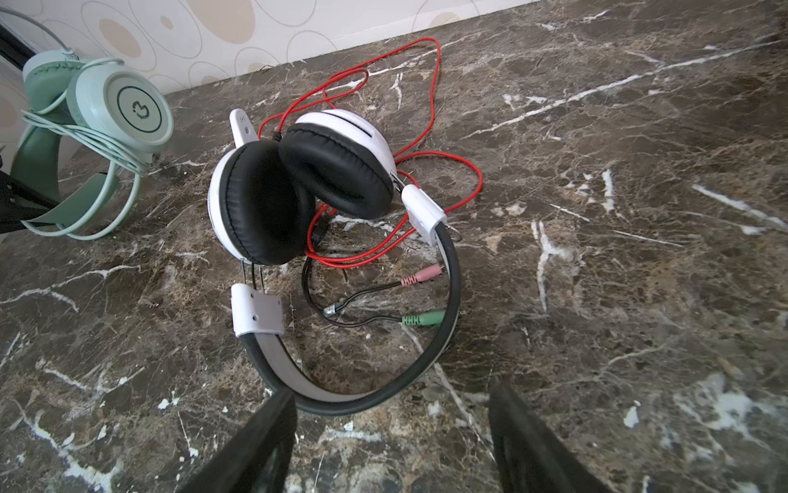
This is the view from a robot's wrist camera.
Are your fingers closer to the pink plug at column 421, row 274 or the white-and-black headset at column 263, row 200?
the pink plug
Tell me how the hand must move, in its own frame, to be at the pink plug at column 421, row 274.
right 1.0 inches, down 1.4 inches and forward 5.0 inches
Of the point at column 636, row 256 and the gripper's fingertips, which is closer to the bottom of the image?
the gripper's fingertips
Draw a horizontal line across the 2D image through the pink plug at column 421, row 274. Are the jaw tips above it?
no
